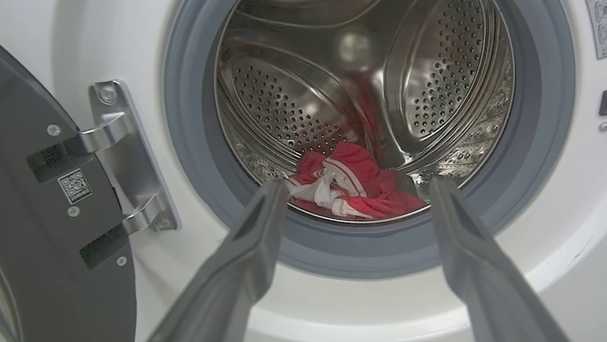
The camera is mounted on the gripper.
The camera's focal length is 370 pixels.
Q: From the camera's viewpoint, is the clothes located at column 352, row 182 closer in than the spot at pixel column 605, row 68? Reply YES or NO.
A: NO
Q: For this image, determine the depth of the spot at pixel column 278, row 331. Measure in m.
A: Maybe 0.418 m.
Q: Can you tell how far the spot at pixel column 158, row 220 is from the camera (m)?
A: Around 0.374 m.
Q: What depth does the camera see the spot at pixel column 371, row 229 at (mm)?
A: That's 445 mm.
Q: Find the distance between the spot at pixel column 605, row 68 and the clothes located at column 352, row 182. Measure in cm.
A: That's roughly 47.2 cm.
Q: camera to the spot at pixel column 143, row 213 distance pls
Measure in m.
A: The camera is 0.341 m from the spot at pixel column 143, row 213.
